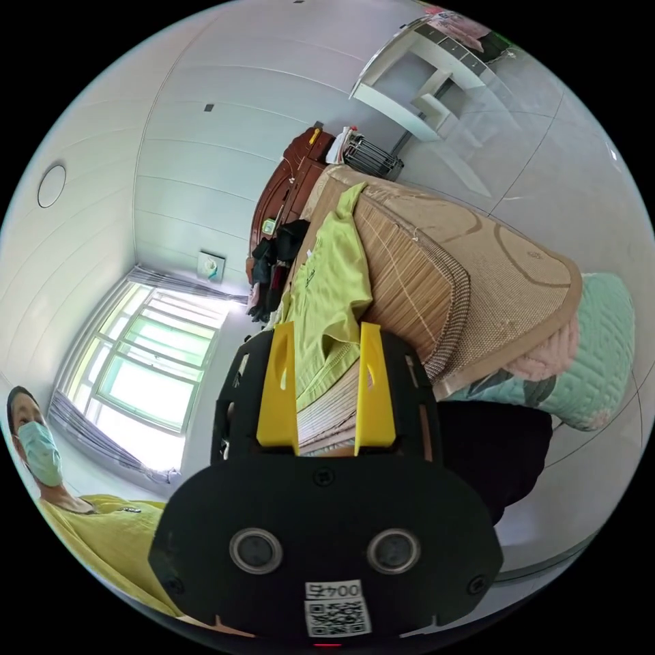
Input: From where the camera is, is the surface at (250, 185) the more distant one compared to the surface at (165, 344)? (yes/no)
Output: no
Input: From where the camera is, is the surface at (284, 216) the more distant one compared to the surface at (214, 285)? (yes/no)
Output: no
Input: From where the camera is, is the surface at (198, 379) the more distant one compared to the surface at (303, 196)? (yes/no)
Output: yes
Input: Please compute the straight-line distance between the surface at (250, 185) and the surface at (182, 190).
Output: 1.05 metres
